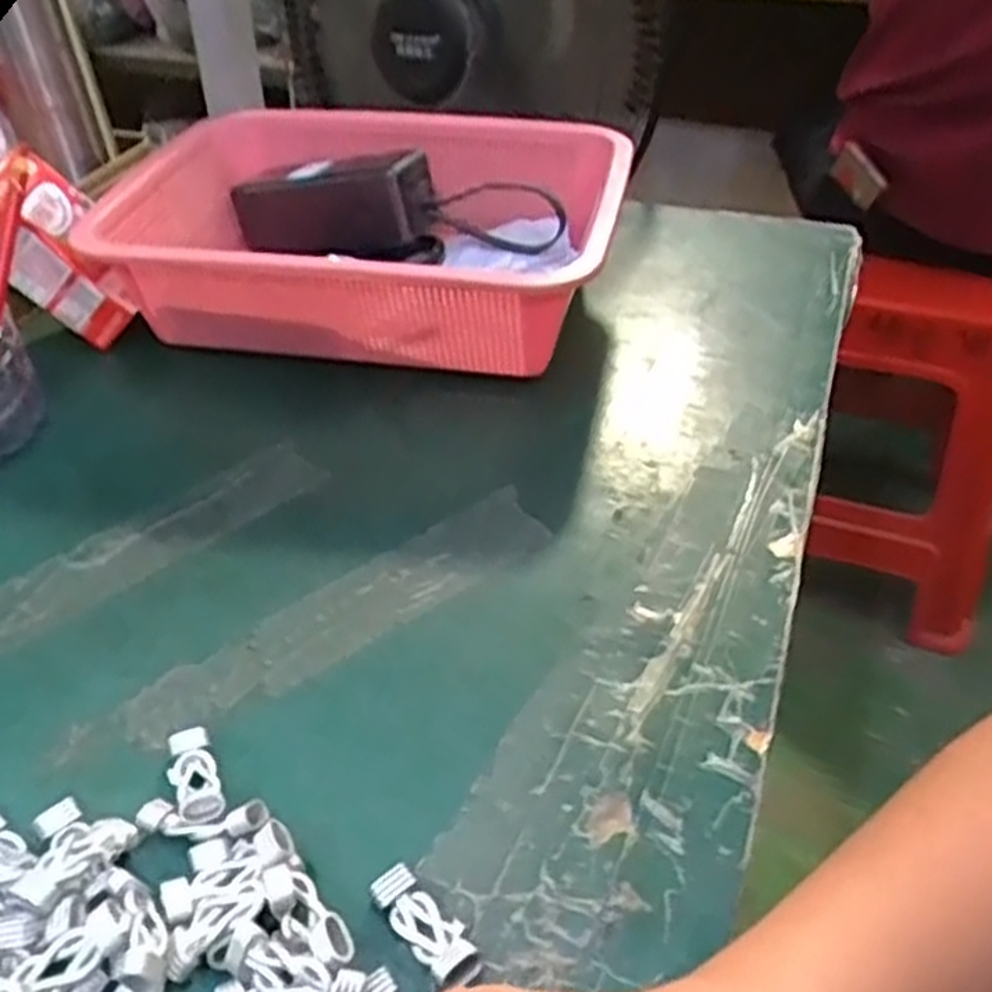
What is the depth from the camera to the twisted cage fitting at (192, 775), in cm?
35.0
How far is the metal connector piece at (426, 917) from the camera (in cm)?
31.0
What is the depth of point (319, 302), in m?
0.561
